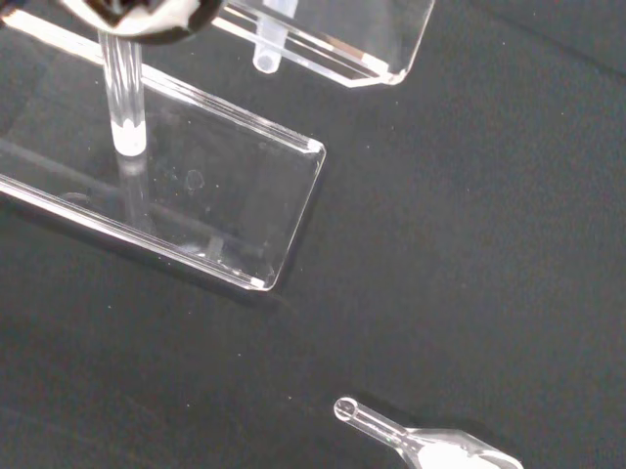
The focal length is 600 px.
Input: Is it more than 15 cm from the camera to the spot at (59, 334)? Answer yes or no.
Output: yes
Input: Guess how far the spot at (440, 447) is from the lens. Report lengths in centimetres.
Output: Seen from the camera, the spot at (440, 447) lies at a depth of 29.5 cm.
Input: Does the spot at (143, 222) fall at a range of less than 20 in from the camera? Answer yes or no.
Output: yes
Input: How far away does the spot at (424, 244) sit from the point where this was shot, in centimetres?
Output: Measured from the camera, the spot at (424, 244) is 34.8 cm away.
